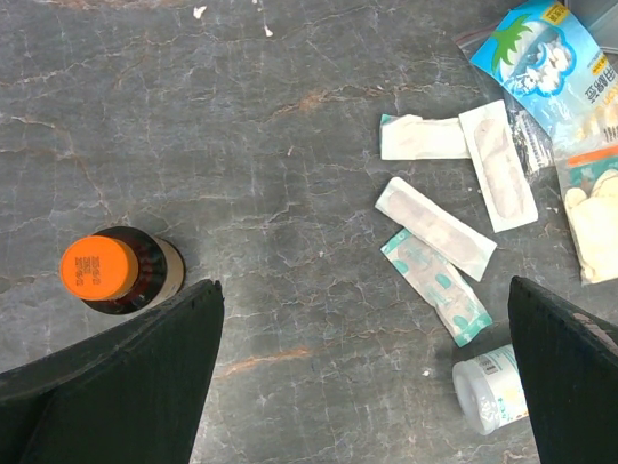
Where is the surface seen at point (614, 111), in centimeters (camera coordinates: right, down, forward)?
(22.1, -8.8, 33.2)

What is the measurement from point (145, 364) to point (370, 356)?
0.242 metres

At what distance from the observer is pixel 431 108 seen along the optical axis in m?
0.346

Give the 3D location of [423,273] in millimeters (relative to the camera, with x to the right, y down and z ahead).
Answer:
(78, 28, 329)

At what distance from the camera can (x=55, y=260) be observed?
32.2 cm

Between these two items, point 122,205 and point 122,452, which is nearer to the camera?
point 122,452

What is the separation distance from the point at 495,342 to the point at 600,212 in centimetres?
12.1

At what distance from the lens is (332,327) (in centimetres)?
32.6

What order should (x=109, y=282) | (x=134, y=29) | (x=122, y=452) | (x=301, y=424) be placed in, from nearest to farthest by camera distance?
1. (x=122, y=452)
2. (x=109, y=282)
3. (x=301, y=424)
4. (x=134, y=29)

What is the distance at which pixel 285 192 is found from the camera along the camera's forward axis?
334 millimetres

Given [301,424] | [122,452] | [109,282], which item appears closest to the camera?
[122,452]

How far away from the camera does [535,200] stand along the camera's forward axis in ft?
1.128

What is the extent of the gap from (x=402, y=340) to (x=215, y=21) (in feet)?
0.823

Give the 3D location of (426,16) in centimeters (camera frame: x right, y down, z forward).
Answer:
(8.7, -15.9, 35.4)

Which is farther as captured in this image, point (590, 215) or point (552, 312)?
point (590, 215)

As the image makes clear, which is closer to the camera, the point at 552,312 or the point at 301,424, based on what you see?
the point at 552,312

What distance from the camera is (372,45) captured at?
0.349 m

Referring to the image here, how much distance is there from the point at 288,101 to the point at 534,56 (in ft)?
0.568

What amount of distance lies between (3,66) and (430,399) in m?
0.347

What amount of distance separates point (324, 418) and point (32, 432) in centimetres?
27.0

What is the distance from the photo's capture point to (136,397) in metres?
0.099

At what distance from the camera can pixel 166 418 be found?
0.112 metres

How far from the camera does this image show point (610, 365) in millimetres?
80
